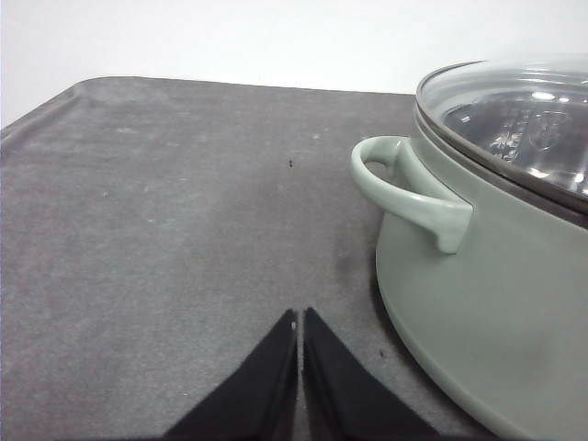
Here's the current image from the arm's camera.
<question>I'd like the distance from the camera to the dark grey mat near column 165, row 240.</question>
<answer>352 mm</answer>
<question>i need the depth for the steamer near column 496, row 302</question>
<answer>173 mm</answer>
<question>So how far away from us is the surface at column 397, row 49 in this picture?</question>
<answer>675 mm</answer>
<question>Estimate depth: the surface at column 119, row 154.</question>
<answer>477 mm</answer>
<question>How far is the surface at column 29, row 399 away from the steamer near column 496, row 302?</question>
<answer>245 mm</answer>
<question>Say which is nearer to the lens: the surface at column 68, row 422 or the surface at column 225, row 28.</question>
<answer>the surface at column 68, row 422</answer>
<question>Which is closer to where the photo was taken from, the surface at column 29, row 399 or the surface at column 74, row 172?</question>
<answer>the surface at column 29, row 399</answer>
